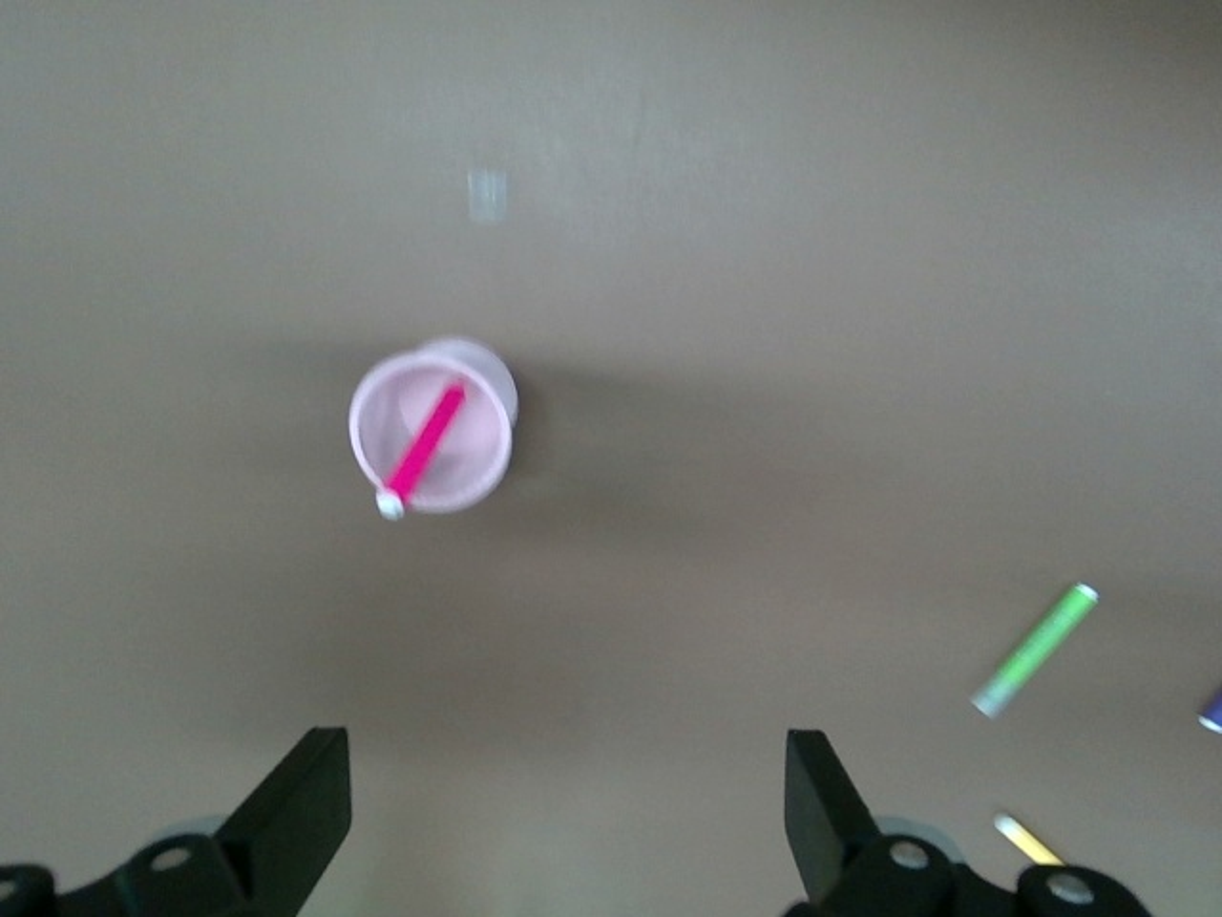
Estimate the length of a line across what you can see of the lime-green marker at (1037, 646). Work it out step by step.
True size ≈ 13.3 cm
Edge pixels: (981, 711), (1091, 586)
Size in the image = sqrt((1091 - 981)^2 + (711 - 586)^2) = 167 px
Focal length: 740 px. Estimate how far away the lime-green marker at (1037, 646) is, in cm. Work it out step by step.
Distance = focal length * true size / size in the image = 740 * 13.3 / 167 = 58.9 cm
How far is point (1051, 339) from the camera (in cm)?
52.5
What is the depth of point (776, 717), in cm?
60.8
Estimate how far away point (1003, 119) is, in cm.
48.0
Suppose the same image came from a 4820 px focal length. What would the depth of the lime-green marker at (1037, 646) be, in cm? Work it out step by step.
Distance = focal length * true size / size in the image = 4820 * 13.3 / 167 = 383.9 cm
